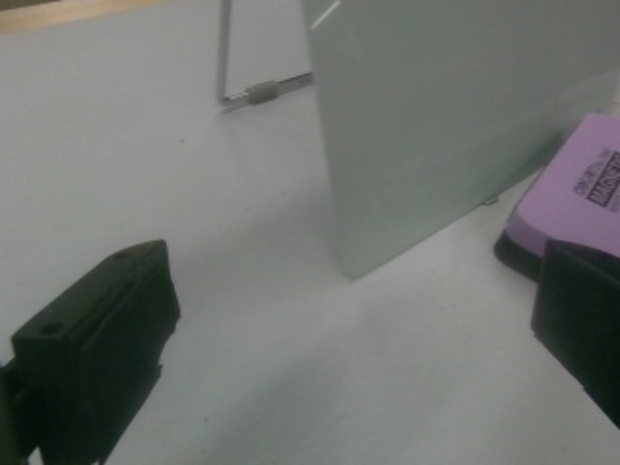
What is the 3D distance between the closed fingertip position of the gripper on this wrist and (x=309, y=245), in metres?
0.080

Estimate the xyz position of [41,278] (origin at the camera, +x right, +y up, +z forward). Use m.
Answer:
(-0.114, -0.019, 0.178)

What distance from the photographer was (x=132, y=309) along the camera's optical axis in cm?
7.5

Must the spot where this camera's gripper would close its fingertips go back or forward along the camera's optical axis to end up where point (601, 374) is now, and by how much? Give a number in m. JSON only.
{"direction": "back", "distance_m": 0.040}

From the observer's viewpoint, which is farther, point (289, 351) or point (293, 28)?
point (293, 28)

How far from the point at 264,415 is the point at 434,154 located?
12.3 cm

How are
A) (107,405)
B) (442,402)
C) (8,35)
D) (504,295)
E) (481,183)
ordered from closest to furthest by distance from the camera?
1. (107,405)
2. (442,402)
3. (504,295)
4. (481,183)
5. (8,35)

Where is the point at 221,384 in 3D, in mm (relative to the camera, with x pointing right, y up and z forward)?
(-31, -54, 150)

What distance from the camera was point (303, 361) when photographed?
0.514 feet

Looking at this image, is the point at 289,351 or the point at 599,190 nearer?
the point at 289,351

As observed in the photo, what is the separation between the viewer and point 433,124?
0.559 feet

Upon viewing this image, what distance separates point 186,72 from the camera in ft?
0.941

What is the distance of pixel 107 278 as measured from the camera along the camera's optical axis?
0.076m

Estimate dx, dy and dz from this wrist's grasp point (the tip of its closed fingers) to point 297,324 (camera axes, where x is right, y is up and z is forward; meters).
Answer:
(-0.015, -0.029, 0.053)

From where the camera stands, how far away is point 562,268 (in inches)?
3.29

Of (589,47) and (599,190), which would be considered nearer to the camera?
(599,190)

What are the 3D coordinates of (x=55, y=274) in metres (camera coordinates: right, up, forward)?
(-0.109, -0.018, 0.179)

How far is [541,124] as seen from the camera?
219 mm

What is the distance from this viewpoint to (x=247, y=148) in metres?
0.238

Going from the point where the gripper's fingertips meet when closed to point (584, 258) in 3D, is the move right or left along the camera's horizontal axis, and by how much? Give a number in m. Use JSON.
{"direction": "right", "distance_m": 0.043}

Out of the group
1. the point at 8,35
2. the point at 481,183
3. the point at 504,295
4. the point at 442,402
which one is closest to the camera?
the point at 442,402

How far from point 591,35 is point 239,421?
248 mm

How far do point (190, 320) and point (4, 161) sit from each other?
147 millimetres

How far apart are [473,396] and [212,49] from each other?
28.1cm

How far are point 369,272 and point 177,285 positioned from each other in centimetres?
8.2

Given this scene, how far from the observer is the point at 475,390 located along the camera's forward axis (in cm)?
15.2

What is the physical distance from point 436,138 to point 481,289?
6.7 cm
